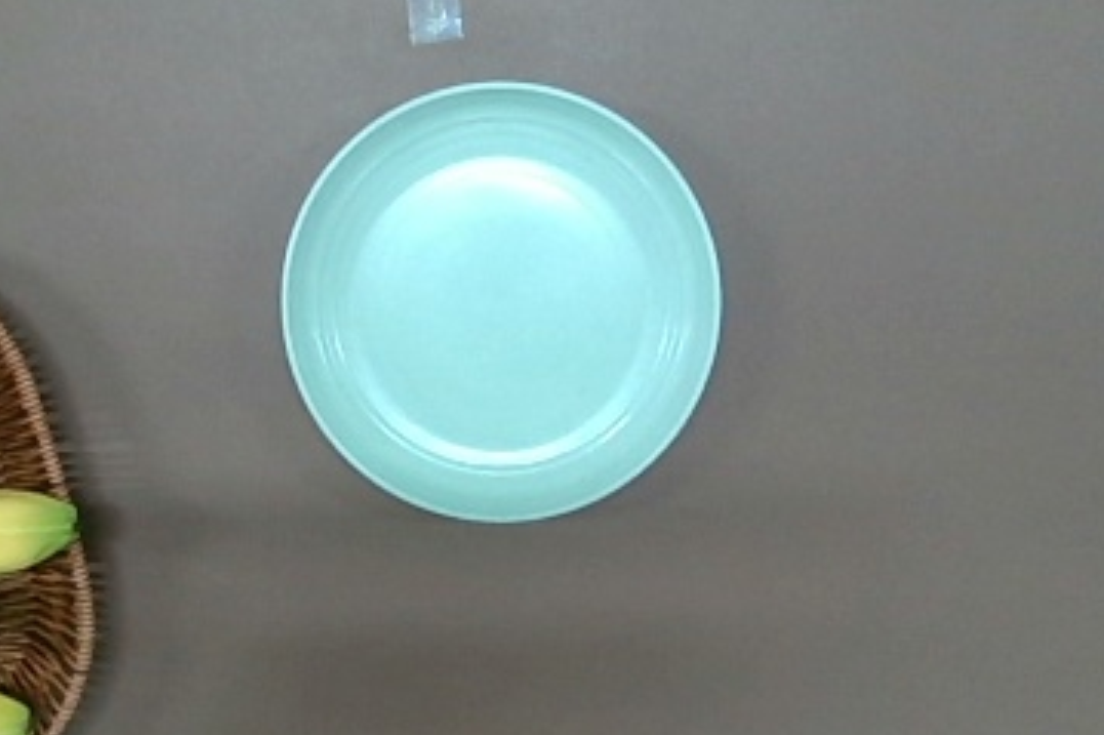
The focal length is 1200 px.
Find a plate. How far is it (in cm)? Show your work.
Pixel: (502, 299)
Opposite edges: (281, 302), (724, 302)
Span in the image = 724 - 281 = 443 px
Real span ≈ 19.9 cm
Depth = focal length · real span / span in the image = 1200 · 19.9 / 443 = 53.9 cm
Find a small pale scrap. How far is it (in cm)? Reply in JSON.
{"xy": [428, 7], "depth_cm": 54.5}
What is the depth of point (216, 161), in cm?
55.7
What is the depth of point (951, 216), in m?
0.55
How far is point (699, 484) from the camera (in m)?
0.57
